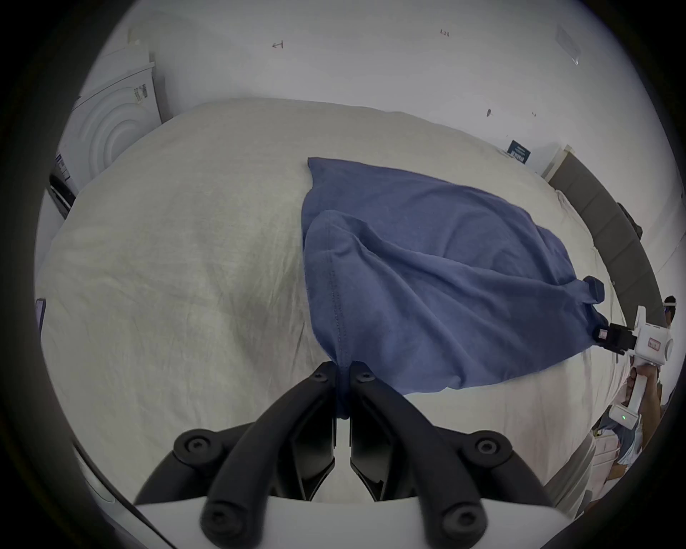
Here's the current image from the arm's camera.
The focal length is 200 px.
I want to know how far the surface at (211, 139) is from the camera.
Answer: 320 mm
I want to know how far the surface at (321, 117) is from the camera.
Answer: 458 mm
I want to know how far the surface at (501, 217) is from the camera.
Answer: 302 mm
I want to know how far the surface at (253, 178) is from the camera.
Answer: 254 mm
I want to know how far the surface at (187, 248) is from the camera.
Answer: 182 mm
